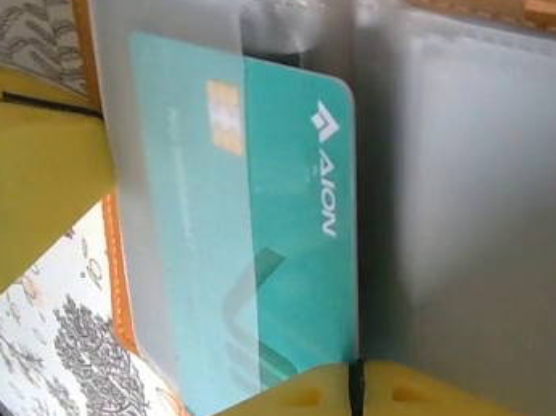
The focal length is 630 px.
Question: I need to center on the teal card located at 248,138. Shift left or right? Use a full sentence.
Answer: The teal card located at 248,138 is positioned to the gripper's left.

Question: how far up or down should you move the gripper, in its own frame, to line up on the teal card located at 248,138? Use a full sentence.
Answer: The gripper's vertical error to the teal card located at 248,138, expressed in its own frame, is 3.5 cm up.

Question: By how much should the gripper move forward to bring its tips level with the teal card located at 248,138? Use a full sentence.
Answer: Along where the gripper points, the separation between its tips and the teal card located at 248,138 is 1.6 cm.

